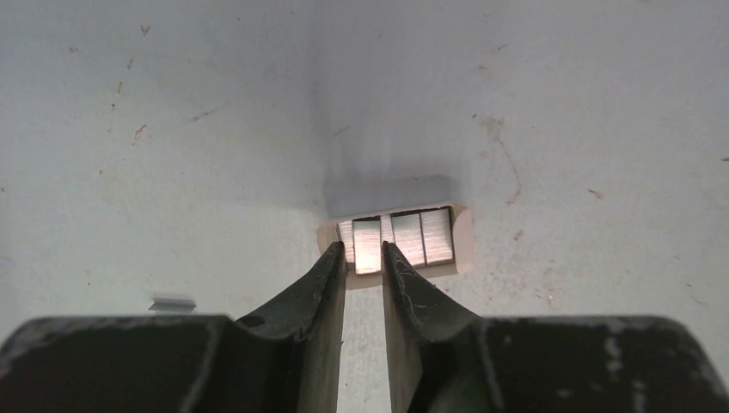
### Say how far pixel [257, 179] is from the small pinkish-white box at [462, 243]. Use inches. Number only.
3.7

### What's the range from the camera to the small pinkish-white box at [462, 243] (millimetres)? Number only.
160

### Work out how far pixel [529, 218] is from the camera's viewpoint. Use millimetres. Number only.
167

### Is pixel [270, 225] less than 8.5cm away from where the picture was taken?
no

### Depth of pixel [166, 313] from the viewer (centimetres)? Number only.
19.1

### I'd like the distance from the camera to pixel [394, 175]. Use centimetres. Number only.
16.2

